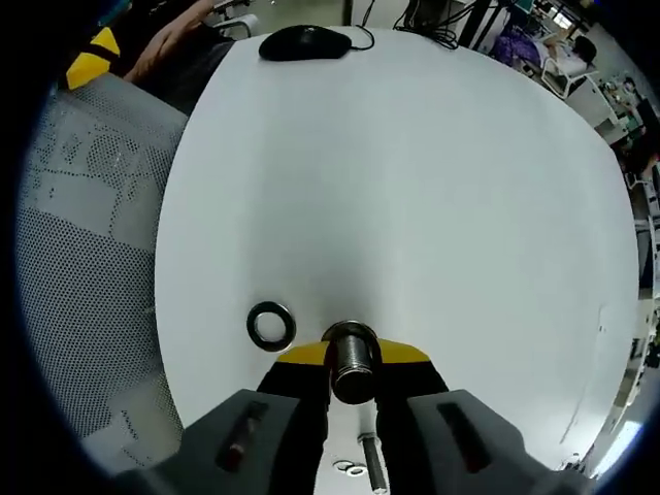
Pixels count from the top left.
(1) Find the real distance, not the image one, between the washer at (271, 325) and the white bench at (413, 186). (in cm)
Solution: The 3D distance between the washer at (271, 325) and the white bench at (413, 186) comes to 14.5 cm.
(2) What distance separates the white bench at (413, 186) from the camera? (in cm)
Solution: Relative to the camera, the white bench at (413, 186) sits at a depth of 15.7 cm.
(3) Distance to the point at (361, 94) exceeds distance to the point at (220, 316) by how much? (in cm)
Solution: The range offset of the point at (361, 94) beyond the point at (220, 316) is 3.5 cm.
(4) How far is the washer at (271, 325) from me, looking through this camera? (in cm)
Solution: The image puts the washer at (271, 325) at a depth of 13.8 cm.
